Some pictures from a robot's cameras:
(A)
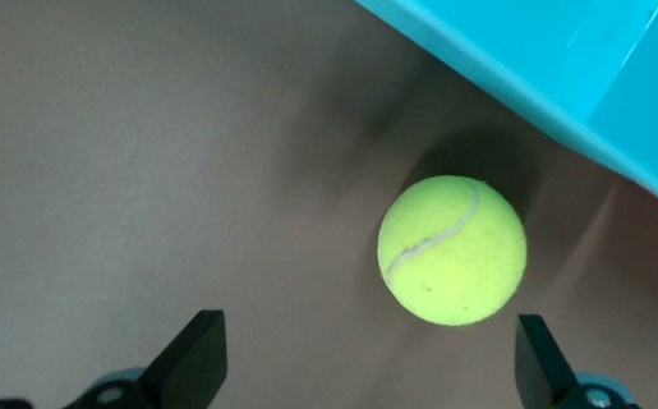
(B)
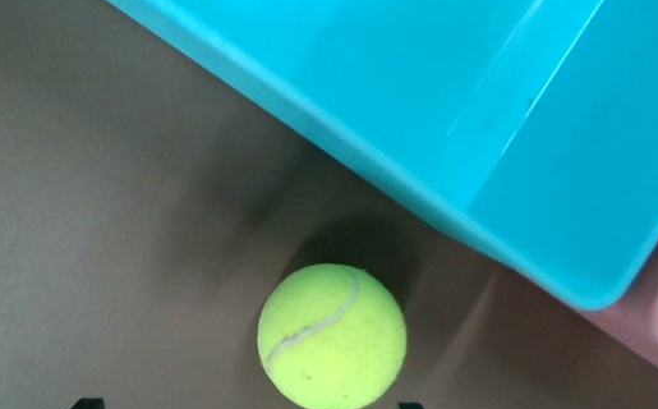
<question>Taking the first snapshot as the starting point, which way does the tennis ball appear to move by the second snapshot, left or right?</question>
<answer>left</answer>
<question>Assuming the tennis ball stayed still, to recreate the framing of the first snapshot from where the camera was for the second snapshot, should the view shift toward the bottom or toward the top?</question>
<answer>toward the bottom</answer>
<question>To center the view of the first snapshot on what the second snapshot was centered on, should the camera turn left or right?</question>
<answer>right</answer>
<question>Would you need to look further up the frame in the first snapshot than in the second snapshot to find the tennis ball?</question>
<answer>yes</answer>
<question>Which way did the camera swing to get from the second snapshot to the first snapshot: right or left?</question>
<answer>left</answer>
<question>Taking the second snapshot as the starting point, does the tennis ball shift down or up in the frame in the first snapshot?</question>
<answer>up</answer>
